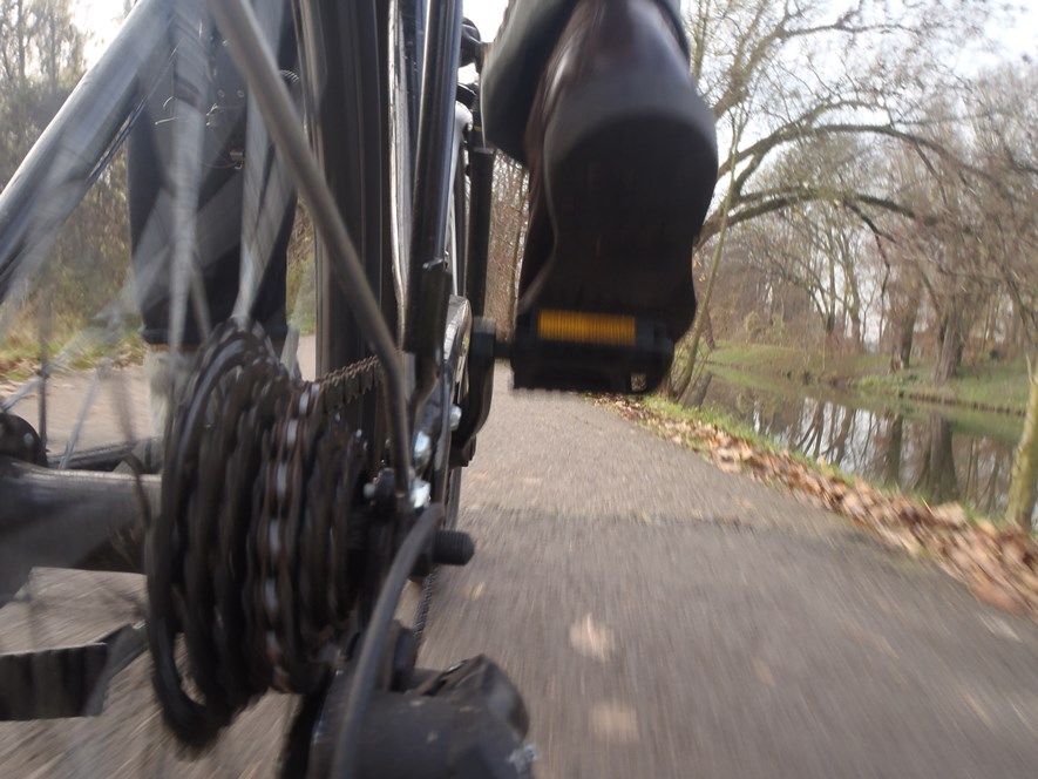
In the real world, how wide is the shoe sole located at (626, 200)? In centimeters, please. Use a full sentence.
From the image, the width of the shoe sole located at (626, 200) is estimated at 9.5 centimeters.
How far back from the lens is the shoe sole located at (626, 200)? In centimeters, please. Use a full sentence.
Along the camera's viewing axis, the shoe sole located at (626, 200) is 74.4 centimeters out.
